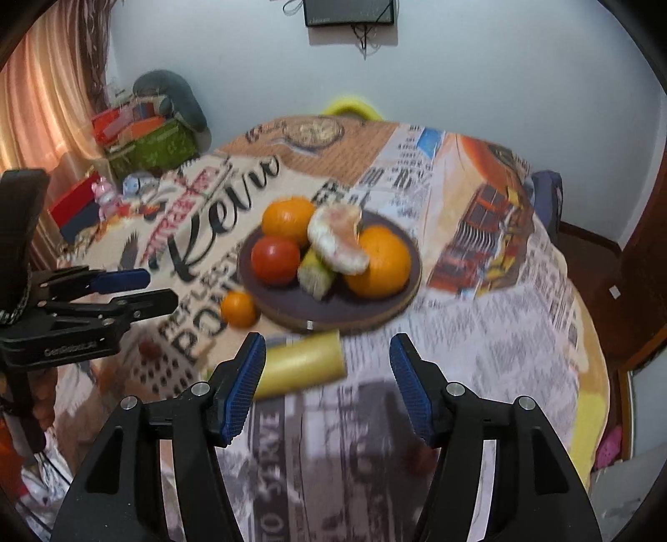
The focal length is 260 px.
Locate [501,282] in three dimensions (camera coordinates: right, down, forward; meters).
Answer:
(0.195, 0.006, 0.238)

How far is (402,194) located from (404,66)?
3.276 feet

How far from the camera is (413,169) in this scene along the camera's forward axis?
0.39 m

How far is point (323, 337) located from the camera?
192mm

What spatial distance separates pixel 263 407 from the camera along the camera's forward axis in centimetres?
17.7

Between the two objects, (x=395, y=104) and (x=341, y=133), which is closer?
(x=341, y=133)

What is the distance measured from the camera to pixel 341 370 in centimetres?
18.0

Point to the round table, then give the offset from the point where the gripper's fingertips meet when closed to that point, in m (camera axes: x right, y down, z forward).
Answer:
[500,334], offset (0.166, 0.019, 0.072)

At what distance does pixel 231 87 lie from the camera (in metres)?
1.08

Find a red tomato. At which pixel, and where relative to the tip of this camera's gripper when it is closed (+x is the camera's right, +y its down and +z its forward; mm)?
[274,258], offset (-47, -52, 96)

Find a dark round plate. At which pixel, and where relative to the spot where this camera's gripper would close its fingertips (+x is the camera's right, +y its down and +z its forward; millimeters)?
(292, 304), offset (-32, -11, 105)

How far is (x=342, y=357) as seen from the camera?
0.587 ft

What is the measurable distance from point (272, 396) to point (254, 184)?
317mm

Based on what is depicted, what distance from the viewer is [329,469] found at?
14.5cm

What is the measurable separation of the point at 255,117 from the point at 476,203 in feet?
4.36

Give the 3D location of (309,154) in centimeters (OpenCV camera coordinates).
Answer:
(-3.2, -22.8, 44.7)

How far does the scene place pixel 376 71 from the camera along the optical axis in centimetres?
90.4

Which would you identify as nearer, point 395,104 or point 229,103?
point 395,104

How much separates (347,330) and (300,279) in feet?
0.21

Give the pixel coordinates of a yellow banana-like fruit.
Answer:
(299, 367)

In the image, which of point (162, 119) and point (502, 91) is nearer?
point (502, 91)

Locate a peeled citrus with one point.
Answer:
(340, 242)
